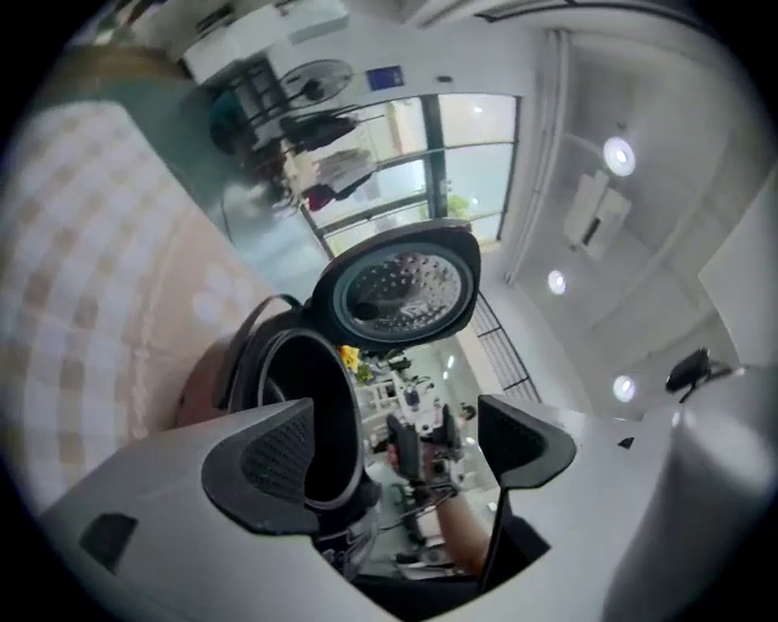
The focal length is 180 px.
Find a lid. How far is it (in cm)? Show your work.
Position in the image: (404, 288)
Edge pixels: (306, 306), (479, 271)
Apparent size = sqrt((479 - 306)**2 + (306 - 271)**2) = 177 px
Actual size ~ 26.8 cm
Distance from the camera = focal length * actual size / apparent size = 180 * 26.8 / 177 = 27.3 cm
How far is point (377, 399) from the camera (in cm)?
238.5
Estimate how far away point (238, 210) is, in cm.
130.0
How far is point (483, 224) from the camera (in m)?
4.203
